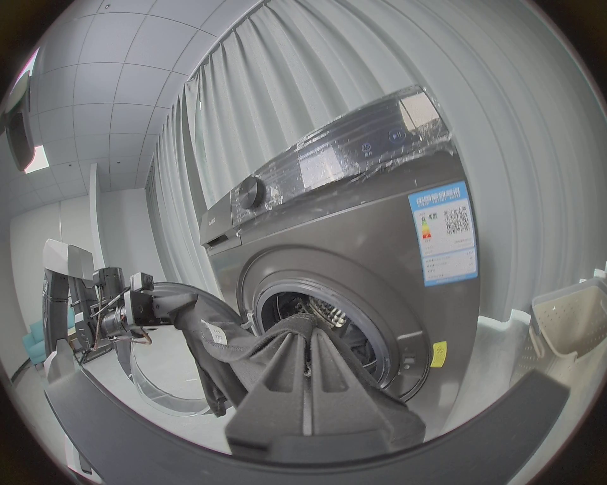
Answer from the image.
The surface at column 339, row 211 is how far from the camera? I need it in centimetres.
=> 20.8 cm.
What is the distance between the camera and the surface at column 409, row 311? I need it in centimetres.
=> 18.8 cm.
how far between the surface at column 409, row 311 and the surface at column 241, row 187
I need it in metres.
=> 0.341 m.
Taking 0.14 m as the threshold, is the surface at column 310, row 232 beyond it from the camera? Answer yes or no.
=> Yes.
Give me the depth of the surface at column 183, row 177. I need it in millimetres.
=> 1299 mm.
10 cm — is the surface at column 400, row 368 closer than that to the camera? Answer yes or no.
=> No.
